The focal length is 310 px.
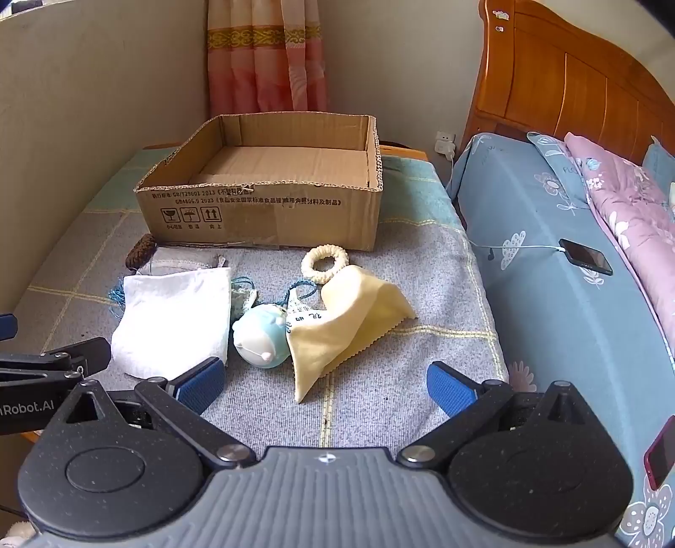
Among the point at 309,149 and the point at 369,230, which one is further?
the point at 309,149

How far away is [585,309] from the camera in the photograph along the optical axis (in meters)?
0.446

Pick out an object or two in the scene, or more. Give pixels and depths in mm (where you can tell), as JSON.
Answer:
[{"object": "cream ring", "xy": [325, 264]}, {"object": "bed", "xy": [549, 295], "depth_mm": 559}, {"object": "blue plush toy", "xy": [262, 335], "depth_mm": 213}, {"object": "phone", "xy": [584, 256], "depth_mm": 529}, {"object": "yellow cloth", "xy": [346, 333], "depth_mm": 228}]

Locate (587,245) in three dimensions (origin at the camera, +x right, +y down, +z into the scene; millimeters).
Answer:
(637, -107, 568)

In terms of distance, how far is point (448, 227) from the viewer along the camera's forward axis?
0.370 meters

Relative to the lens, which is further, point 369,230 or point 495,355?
point 369,230

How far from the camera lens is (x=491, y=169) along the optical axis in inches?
34.12

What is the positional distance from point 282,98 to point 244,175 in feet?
1.906

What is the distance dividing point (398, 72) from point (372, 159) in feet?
3.331

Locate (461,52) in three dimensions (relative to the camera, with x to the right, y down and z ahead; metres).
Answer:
(0.540, -0.958, 0.912)

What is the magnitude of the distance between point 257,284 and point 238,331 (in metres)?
0.087

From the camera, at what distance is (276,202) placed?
0.282 meters

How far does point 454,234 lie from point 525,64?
1050mm

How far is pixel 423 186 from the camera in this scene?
0.435m

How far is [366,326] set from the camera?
0.818 ft

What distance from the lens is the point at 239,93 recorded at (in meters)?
0.768

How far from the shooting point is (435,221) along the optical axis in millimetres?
368

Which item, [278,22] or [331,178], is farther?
[278,22]
